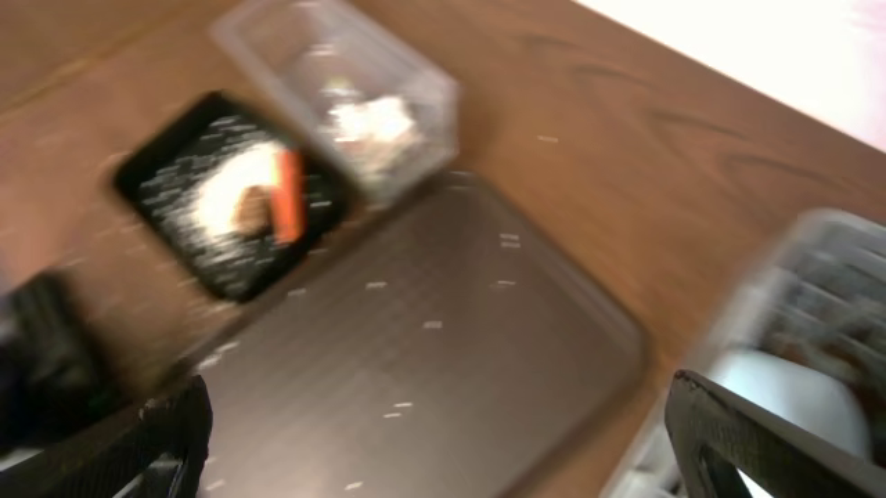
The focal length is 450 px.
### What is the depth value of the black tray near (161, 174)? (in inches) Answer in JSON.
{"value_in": 23.0}

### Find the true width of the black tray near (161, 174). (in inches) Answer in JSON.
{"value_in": 7.6}

